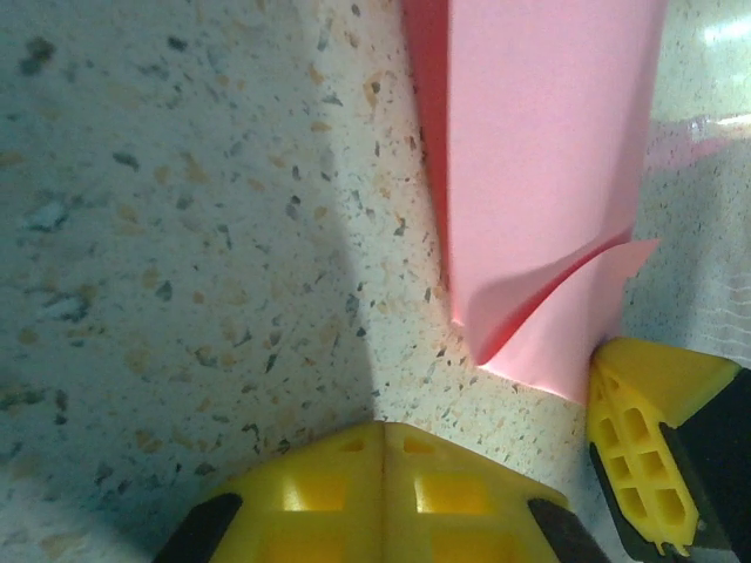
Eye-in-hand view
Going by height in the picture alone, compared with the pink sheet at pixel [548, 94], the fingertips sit lower.
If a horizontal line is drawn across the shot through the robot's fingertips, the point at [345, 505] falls below it.
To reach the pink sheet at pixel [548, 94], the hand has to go right.
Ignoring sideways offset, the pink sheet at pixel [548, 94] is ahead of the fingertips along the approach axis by 5.3 cm.
